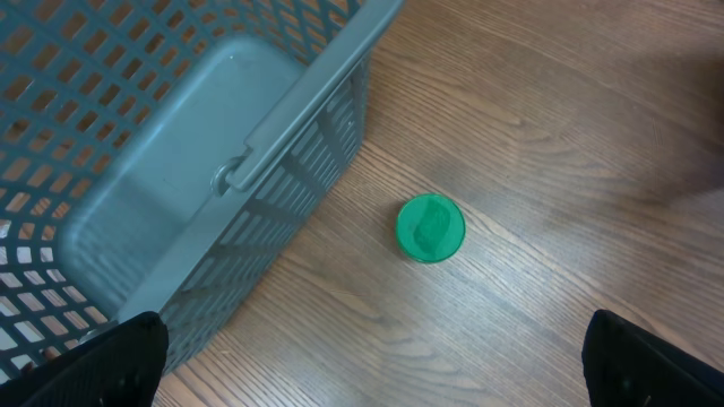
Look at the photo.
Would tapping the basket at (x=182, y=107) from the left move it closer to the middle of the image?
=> Yes.
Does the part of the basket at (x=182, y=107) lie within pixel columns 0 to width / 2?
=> Yes.
